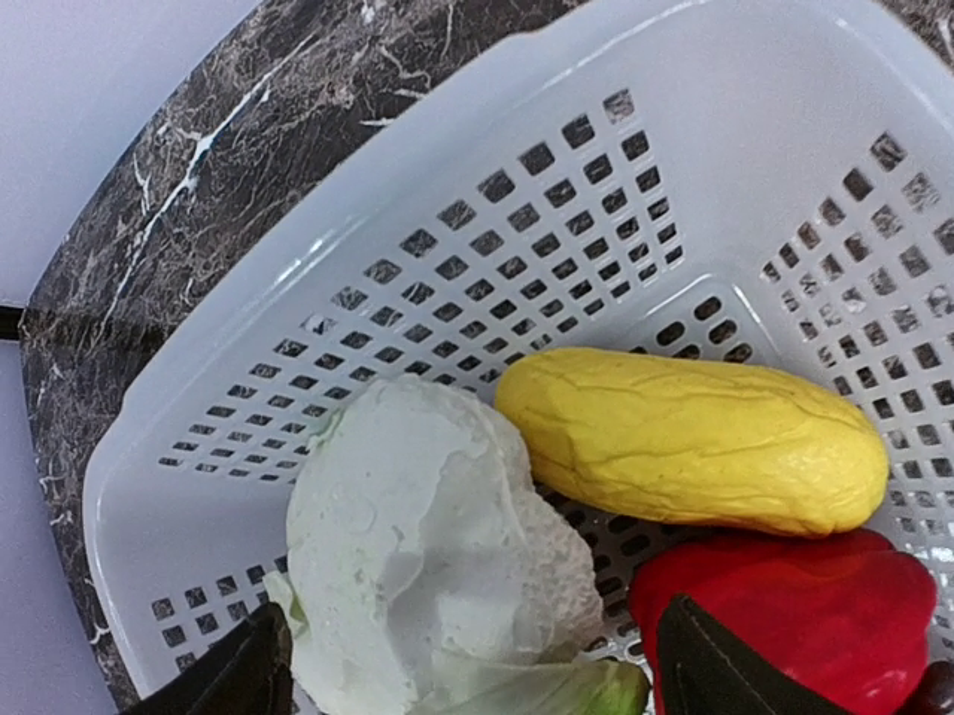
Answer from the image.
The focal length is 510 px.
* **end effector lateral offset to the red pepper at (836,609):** right by 0.086 metres
